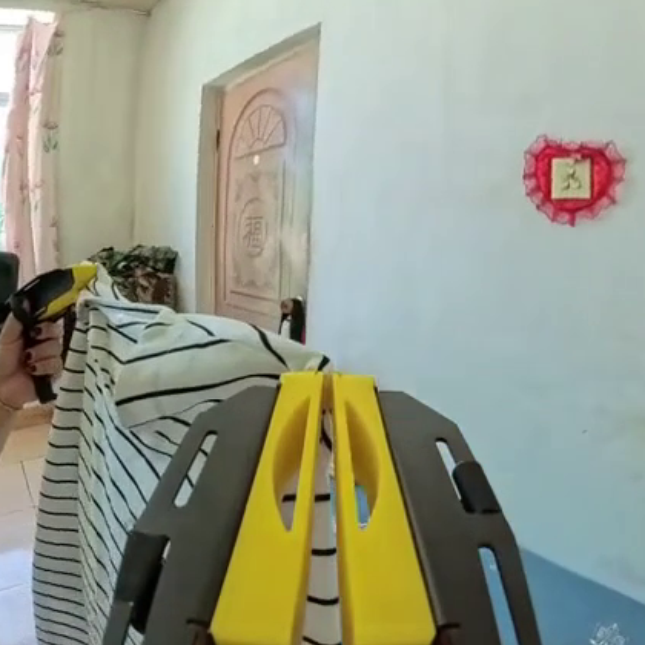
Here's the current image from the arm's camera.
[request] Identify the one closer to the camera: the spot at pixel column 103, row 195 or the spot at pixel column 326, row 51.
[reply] The spot at pixel column 326, row 51
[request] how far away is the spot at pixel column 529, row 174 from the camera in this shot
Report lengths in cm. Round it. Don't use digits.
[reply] One hundred twenty-four centimetres
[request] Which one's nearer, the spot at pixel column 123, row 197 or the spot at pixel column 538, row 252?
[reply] The spot at pixel column 538, row 252
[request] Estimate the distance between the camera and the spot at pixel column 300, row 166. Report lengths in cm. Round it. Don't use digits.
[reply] Two hundred ten centimetres
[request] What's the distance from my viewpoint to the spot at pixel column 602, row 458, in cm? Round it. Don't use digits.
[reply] One hundred eight centimetres
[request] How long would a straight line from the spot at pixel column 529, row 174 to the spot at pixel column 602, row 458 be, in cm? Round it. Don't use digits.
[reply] Ninety centimetres
